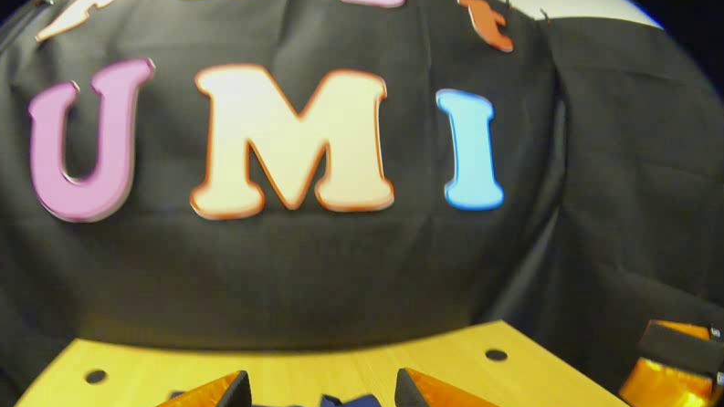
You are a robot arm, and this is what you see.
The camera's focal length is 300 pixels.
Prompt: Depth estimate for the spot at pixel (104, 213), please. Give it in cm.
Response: Looks like 33.7 cm.

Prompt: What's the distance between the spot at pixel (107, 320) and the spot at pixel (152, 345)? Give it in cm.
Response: That's roughly 11.6 cm.

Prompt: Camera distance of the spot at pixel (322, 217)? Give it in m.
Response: Somewhere near 0.465 m.

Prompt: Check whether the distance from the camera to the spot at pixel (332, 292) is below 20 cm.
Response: No.

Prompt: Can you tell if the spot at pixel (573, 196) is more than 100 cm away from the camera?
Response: No.

